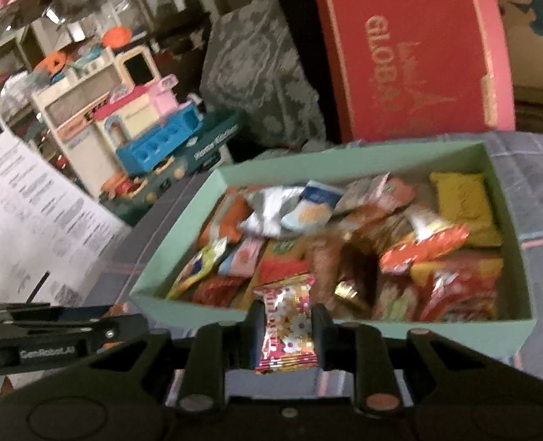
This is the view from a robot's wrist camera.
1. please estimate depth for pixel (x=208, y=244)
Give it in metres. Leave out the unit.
0.384
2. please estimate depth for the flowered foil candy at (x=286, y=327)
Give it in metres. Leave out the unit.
0.136
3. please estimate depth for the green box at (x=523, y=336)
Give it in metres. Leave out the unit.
0.159
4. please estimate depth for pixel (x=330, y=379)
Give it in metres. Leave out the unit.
0.236
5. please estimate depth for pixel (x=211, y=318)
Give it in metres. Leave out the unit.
0.282
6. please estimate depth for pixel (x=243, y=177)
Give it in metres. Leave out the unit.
0.471
